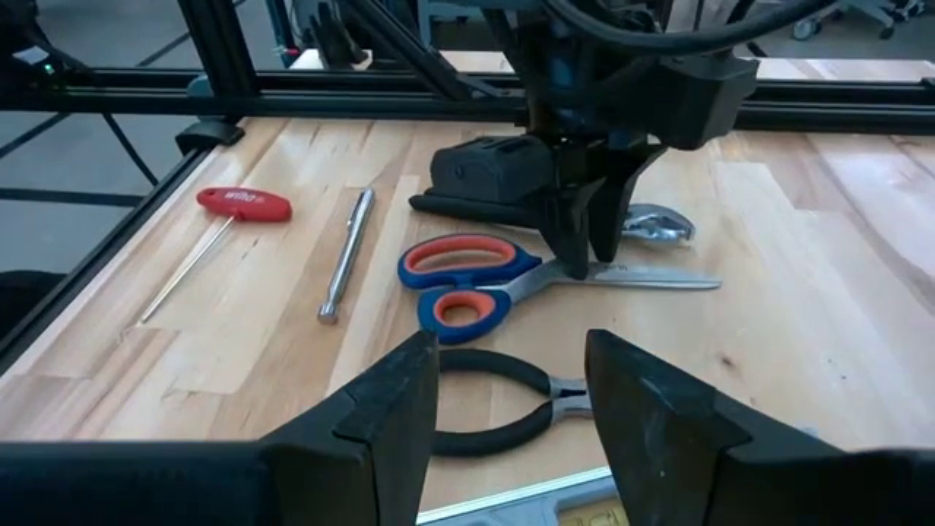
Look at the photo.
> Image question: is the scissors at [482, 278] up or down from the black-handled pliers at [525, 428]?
up
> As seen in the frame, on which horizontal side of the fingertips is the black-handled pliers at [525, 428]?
right
